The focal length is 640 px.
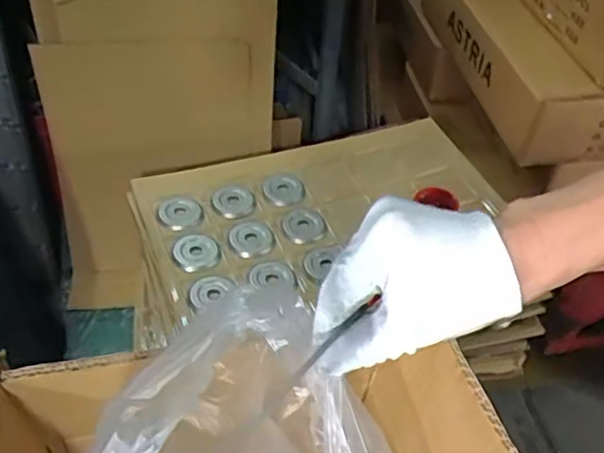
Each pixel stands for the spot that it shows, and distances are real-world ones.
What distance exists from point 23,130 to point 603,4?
1.355m

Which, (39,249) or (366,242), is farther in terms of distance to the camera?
(39,249)

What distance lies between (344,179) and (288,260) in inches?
9.65

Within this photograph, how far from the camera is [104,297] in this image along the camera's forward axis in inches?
71.55

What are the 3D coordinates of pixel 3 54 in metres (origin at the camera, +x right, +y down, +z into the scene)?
(-0.681, -0.392, 1.448)

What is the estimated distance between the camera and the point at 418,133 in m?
1.424

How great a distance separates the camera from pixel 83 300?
1795mm

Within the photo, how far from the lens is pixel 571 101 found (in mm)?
1214

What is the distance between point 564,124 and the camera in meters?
1.244

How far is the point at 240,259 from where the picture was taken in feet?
3.806

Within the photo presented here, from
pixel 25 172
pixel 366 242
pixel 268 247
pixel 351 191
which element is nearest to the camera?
pixel 366 242

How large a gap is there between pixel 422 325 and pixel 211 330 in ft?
0.336

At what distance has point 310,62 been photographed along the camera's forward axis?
1838mm

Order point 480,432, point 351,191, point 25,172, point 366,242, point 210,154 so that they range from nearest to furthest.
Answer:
point 366,242, point 480,432, point 351,191, point 25,172, point 210,154

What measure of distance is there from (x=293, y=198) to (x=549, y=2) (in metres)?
0.739

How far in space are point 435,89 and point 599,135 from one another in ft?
2.444

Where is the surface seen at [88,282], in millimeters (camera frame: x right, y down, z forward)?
(-606, 160, 1805)

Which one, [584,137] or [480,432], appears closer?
[480,432]

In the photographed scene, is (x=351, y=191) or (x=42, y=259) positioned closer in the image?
(x=351, y=191)

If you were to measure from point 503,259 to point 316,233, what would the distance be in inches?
36.82

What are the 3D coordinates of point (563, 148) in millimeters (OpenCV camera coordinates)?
(529, -159, 1287)

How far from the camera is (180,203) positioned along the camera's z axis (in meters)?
1.288

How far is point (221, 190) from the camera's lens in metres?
1.307
